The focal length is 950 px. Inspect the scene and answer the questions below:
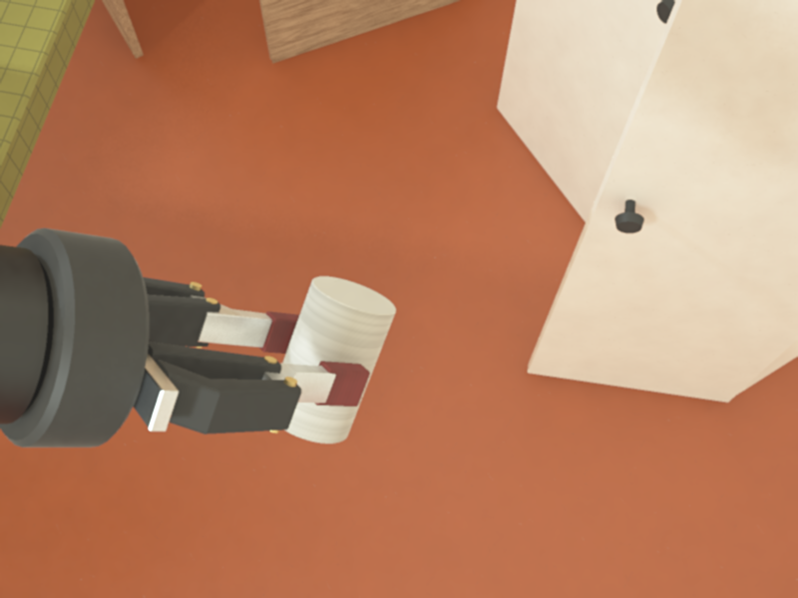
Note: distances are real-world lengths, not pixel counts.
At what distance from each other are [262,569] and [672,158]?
30.41 inches

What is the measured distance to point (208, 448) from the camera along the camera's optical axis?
1.329 metres

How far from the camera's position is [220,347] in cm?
138.9

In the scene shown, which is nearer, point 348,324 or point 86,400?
point 86,400

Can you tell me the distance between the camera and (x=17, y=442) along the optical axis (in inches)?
11.81

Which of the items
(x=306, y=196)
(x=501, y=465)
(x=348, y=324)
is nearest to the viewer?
(x=348, y=324)

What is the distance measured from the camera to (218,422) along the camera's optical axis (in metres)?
0.305

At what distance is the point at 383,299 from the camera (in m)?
0.386

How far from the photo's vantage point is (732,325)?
3.689ft

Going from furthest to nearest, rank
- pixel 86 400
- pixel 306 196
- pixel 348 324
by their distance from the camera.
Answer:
pixel 306 196 > pixel 348 324 > pixel 86 400

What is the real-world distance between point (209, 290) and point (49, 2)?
84.9cm

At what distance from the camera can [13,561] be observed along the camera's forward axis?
49.80 inches

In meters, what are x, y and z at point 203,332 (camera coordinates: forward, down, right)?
(0.368, 0.013, -0.075)

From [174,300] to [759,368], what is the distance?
3.402ft

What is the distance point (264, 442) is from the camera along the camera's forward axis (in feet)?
4.376

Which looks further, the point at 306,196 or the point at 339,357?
the point at 306,196

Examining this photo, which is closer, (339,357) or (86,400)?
(86,400)

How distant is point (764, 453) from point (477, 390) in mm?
411

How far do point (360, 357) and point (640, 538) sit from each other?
3.361 ft

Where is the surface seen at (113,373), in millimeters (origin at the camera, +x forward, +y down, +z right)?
(289, 23, -87)

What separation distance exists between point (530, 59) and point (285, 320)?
1.075 m

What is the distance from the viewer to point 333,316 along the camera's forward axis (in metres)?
0.363

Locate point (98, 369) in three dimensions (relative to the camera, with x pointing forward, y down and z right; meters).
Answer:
(0.285, 0.021, -0.090)
